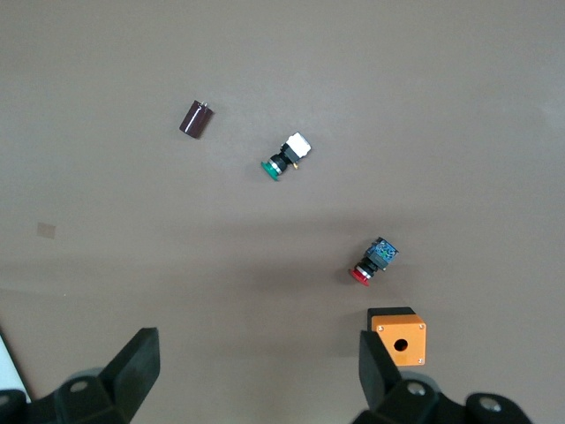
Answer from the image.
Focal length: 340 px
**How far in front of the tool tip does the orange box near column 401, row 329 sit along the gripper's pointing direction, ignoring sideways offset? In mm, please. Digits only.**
345

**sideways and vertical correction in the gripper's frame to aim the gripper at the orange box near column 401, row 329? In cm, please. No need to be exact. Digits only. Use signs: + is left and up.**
-19, -16

